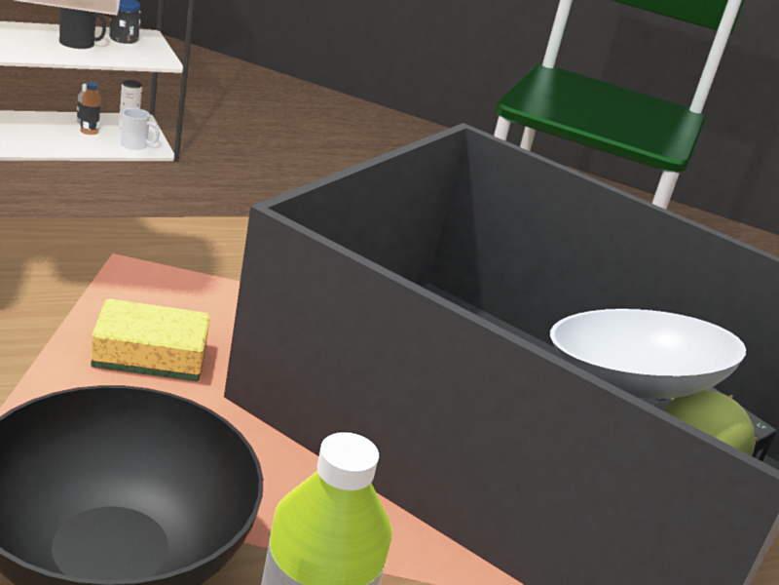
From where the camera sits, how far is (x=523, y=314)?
1002 mm

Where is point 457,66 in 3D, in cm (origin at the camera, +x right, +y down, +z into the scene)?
(21.6, -71.9, 336.7)

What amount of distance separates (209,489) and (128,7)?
2.286 meters

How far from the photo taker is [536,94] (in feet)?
8.047

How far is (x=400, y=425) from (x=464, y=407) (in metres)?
0.059

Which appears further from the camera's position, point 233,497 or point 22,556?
point 233,497

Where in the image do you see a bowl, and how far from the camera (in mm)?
(649,351), 778 mm

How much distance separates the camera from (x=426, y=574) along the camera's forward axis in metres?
0.712

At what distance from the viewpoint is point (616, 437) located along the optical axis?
0.641m

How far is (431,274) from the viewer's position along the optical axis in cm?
104.8

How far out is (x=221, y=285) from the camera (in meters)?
0.980

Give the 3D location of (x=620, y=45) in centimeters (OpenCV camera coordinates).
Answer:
(69.1, -73.8, 315.5)

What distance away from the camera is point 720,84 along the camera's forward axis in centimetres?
309.9

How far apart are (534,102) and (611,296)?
152.1 cm

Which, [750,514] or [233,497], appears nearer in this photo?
[750,514]

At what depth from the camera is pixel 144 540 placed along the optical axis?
684 mm

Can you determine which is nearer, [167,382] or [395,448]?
[395,448]

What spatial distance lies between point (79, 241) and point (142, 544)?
0.405m
